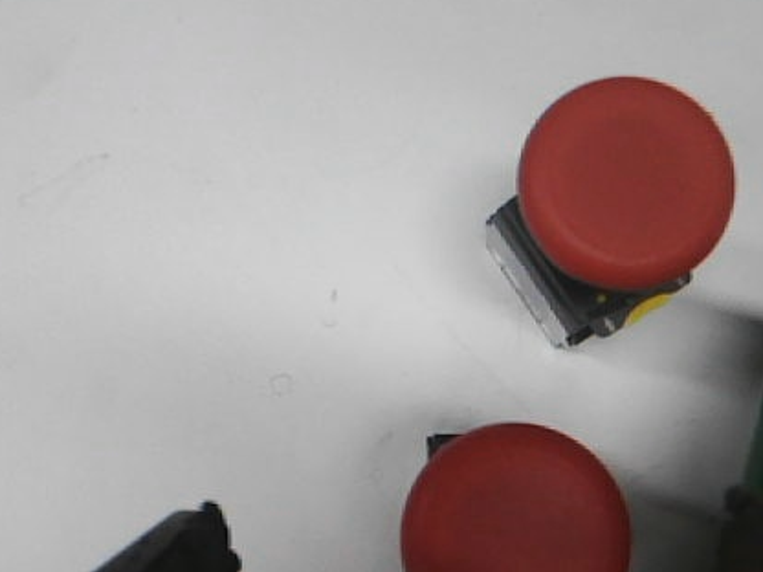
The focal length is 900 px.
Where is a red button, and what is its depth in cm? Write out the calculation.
Pixel: (628, 186)
Edge pixels: (519, 184), (732, 184)
Apparent size = 732 - 519 = 213 px
Actual size ≈ 3.7 cm
Depth = focal length × actual size / apparent size = 900 × 3.7 / 213 = 15.6 cm
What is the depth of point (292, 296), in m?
0.227
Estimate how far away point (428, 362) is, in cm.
22.7
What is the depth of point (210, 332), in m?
0.225
